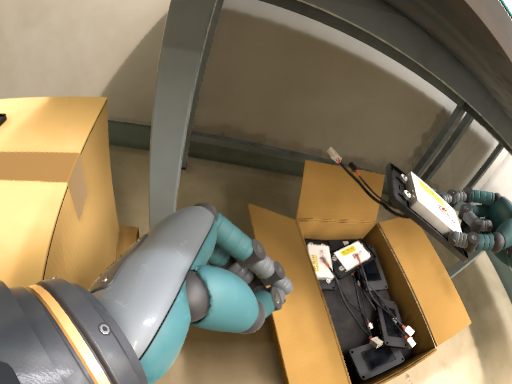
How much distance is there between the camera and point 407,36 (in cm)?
20.1

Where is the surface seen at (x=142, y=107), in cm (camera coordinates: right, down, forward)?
(-44.4, -33.0, 86.9)

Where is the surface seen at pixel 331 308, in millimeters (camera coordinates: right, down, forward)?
(172, 265, 508)

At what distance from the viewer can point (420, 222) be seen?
21.6cm

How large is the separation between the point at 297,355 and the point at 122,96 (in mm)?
982

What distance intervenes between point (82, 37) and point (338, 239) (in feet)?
3.626

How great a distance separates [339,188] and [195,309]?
0.569 m

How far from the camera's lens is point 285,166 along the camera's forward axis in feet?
3.767

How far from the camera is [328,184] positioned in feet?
1.936

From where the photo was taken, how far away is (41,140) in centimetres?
20.8

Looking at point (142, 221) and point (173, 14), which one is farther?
point (142, 221)

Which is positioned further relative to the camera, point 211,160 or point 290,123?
point 211,160

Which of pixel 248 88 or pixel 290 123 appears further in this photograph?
pixel 290 123

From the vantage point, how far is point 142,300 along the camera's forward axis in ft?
0.228

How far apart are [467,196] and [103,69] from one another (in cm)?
107.6

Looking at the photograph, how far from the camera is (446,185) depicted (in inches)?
55.19

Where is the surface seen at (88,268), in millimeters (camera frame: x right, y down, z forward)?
(-206, 94, 249)

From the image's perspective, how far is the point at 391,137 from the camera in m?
1.087

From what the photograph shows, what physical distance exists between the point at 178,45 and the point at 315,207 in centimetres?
48.1

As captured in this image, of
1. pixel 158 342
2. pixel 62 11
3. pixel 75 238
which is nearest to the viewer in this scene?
pixel 158 342

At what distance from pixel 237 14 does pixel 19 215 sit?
0.816 meters

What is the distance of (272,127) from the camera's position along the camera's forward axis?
1005mm

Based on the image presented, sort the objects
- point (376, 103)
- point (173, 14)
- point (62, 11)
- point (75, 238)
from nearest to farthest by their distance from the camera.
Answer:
point (173, 14)
point (75, 238)
point (62, 11)
point (376, 103)
